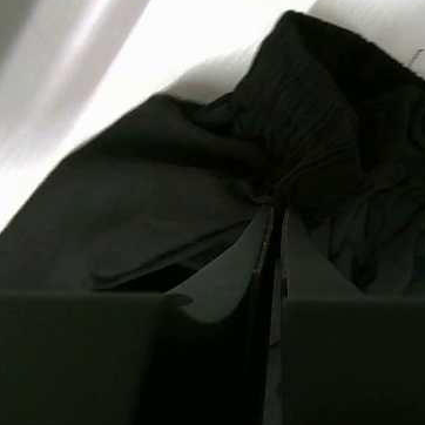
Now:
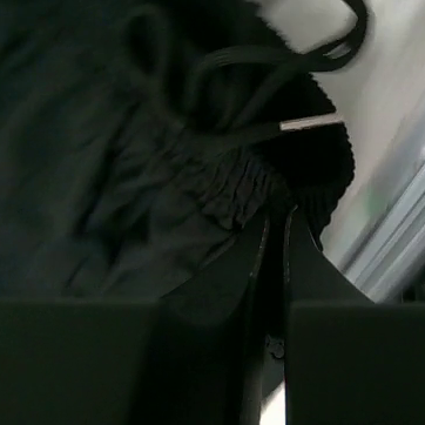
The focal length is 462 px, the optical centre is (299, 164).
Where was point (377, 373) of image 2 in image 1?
on the gripper
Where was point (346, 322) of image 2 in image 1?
on the gripper
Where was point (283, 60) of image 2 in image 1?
moved
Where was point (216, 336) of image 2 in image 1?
on the gripper
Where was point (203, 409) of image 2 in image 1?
on the gripper
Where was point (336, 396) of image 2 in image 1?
on the gripper
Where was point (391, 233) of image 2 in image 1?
out of view
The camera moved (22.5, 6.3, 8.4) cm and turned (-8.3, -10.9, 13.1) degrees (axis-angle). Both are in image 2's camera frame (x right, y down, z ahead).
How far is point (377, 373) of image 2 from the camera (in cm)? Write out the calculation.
Match in image 1: it moves with the camera, so can't triangulate
Depth by eye ~ 3.0 cm
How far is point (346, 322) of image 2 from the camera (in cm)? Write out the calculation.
Match in image 1: it moves with the camera, so can't triangulate
Depth by eye ~ 3.2 cm
